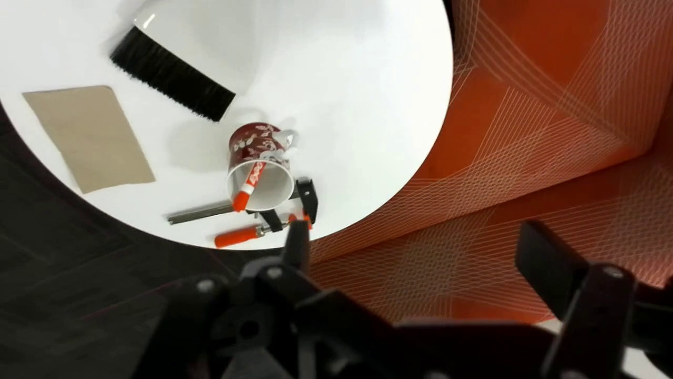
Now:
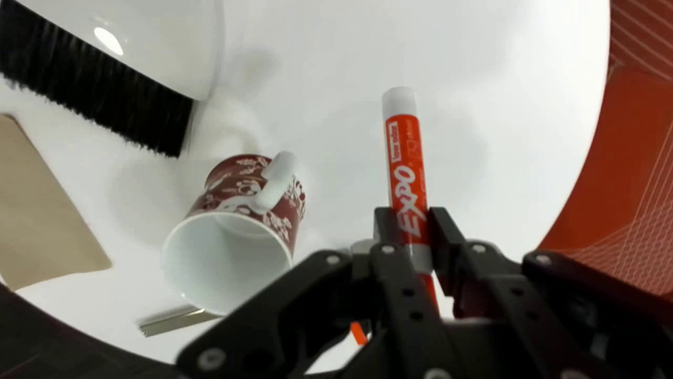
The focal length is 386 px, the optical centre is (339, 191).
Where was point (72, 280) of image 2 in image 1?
[126, 188]
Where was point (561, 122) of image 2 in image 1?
[425, 121]
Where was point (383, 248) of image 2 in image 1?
on the gripper
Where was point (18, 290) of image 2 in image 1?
[87, 193]
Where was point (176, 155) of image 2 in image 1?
[218, 121]
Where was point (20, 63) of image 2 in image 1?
[136, 64]
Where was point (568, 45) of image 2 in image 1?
[432, 86]
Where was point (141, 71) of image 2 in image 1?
[211, 78]
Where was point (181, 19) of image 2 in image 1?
[239, 53]
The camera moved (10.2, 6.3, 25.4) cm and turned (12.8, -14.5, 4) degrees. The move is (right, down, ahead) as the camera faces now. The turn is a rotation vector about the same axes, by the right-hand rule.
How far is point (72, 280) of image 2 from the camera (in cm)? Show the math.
Same point in image 1: (126, 188)
Lens distortion: small
With the camera's turn undone = (126, 188) rotated by (-12.8, 14.5, -4) degrees = (240, 283)
Parallax in x = 240 - 72 = 168 px
Pixels from centre = 240 - 339 = -99 px
Depth = (focal length * move right - pixels from centre * move ahead) / parallax = (386 * 10.2 - (-99) * 25.4) / 168 = (3937.2 - (-2514.6)) / 168 = 6451.8 / 168 = 38.4 cm
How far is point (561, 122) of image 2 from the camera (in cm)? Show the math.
Same point in image 1: (425, 121)
Lens distortion: small
With the camera's turn undone = (425, 121) rotated by (-12.8, 14.5, -4) degrees = (531, 196)
Parallax in y = 196 - 122 = 74 px
Pixels from centre = 196 - 191 = 5 px
Depth = (focal length * move down - pixels from centre * move ahead) / parallax = (386 * 6.3 - 5 * 25.4) / 74 = (2431.8 - 127) / 74 = 2304.8 / 74 = 31.1 cm
